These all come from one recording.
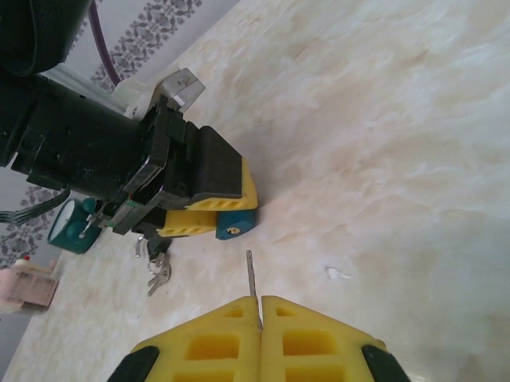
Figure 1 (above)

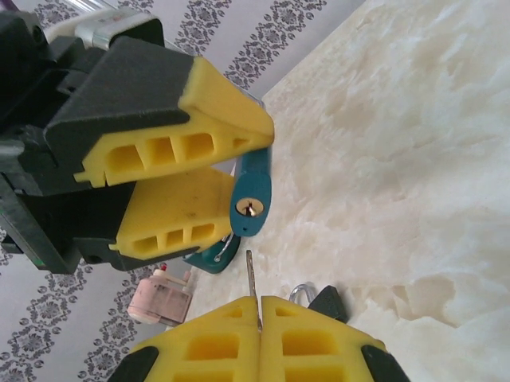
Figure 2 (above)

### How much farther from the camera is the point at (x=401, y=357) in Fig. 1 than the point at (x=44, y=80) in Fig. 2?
3.5 cm

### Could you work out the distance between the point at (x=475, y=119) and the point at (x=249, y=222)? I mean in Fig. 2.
17.9 cm

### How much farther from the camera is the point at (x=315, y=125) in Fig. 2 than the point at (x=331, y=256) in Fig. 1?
23.6 cm

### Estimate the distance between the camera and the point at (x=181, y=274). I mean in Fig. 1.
29.6 cm

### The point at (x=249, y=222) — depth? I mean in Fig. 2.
12.4 cm

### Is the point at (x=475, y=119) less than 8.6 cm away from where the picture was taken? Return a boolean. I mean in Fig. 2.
false

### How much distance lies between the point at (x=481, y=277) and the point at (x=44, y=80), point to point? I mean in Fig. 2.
21.1 cm

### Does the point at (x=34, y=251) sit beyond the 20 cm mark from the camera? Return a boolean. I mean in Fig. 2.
false

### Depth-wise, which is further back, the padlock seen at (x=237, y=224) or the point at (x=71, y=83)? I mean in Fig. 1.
the point at (x=71, y=83)

